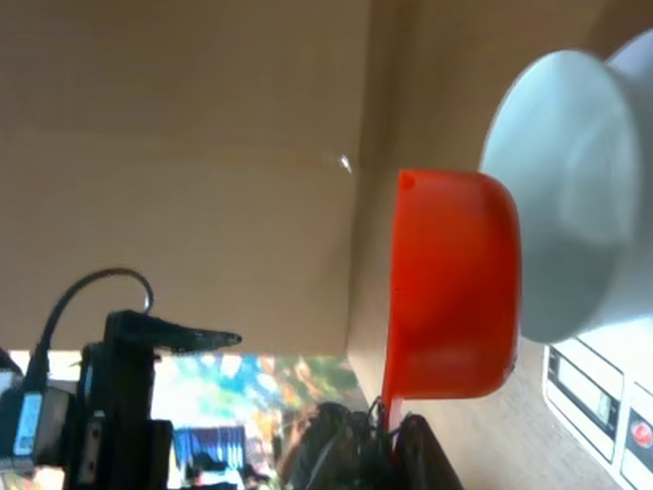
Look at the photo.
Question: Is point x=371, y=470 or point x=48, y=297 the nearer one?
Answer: Should be point x=371, y=470.

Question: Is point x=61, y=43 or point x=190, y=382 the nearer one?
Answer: Should be point x=61, y=43.

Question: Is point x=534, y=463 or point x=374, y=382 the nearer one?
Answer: Should be point x=534, y=463.

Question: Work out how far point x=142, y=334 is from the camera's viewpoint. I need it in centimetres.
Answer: Roughly 37.4 centimetres.

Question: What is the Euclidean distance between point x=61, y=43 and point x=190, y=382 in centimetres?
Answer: Looks like 214.5 centimetres.

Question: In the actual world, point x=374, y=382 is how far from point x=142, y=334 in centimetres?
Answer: 52.3 centimetres or so.

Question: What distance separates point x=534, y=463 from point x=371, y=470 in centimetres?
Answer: Around 34.1 centimetres, point to point.

